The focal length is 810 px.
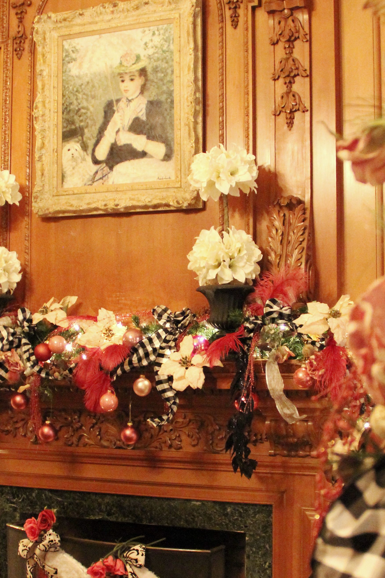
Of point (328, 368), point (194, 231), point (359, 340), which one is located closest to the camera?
point (359, 340)

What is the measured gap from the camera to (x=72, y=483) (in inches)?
136

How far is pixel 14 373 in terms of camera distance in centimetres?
327

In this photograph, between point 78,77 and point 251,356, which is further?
point 78,77

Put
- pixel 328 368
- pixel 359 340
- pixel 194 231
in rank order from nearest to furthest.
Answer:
pixel 359 340 → pixel 328 368 → pixel 194 231

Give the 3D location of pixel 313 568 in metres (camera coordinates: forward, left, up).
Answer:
(0.84, -0.13, -0.29)

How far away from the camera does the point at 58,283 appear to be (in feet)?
11.9

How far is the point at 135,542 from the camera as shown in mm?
3163

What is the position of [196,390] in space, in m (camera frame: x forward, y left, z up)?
(3.18, -0.02, -0.40)

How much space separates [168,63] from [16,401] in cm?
153

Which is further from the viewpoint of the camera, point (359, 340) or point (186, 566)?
point (186, 566)

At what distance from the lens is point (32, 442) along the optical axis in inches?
136

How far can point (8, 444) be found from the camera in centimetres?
361

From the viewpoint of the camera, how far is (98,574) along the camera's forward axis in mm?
3117

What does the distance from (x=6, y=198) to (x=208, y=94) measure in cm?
99

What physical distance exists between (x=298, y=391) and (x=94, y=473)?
1005 mm

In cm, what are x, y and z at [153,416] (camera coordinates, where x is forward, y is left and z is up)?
(323, 16, -51)

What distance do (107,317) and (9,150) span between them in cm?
99

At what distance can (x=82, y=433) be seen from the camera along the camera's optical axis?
11.3ft

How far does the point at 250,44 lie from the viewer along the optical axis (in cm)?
336

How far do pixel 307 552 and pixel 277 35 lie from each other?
2024 millimetres

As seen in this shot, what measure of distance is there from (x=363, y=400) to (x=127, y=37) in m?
2.39

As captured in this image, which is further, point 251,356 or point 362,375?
point 251,356
